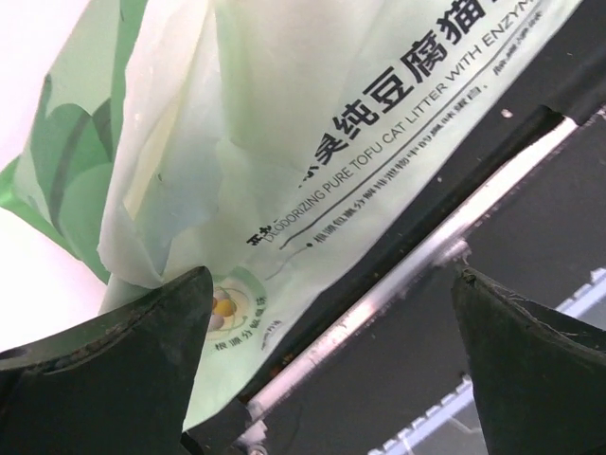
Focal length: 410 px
In the direction the gripper is pointing, how far off is the bag at 245,111, in millimetres?
=> 16 mm
Determine whether the bag at 245,111 is positioned to the right of the gripper in the frame. (Y/N)
=> N
